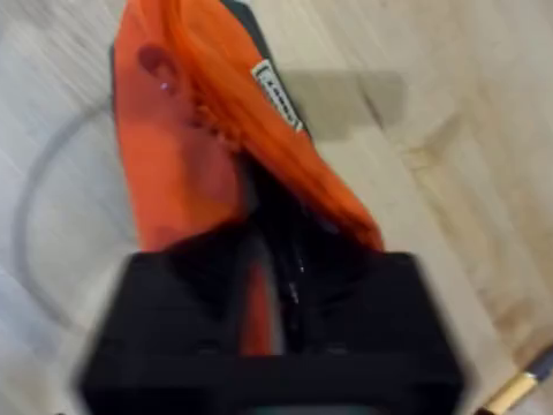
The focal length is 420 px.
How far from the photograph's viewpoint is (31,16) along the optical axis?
8.19 inches

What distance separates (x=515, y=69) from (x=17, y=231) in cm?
30.9

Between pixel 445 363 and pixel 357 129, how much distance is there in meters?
0.173

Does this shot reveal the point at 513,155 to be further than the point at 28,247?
Yes

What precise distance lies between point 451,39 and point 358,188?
0.102m

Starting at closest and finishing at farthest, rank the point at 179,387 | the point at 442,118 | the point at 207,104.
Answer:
the point at 179,387
the point at 207,104
the point at 442,118

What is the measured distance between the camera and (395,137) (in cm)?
25.9

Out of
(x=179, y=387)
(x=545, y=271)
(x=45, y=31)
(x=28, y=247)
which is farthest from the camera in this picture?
(x=545, y=271)

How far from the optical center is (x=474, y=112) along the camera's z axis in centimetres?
26.3

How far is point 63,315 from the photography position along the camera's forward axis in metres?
0.252

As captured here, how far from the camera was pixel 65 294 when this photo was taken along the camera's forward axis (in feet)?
0.815

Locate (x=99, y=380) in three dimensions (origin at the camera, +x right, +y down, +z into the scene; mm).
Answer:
(-40, 39, 95)

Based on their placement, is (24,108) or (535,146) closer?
(24,108)

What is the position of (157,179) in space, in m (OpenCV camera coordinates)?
(-0.056, -0.013, 0.196)

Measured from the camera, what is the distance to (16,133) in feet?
0.725

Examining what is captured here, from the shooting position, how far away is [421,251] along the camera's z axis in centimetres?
28.3

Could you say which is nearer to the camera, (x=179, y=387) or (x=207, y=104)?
(x=179, y=387)

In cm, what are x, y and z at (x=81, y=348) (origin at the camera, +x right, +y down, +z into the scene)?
(-12.1, 8.7, 25.9)

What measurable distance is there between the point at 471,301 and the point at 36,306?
0.285 meters

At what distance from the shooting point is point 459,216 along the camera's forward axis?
28.1 centimetres

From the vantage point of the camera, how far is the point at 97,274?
0.249 m

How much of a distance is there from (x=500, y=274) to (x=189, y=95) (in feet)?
0.822

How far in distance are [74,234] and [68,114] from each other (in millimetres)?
68
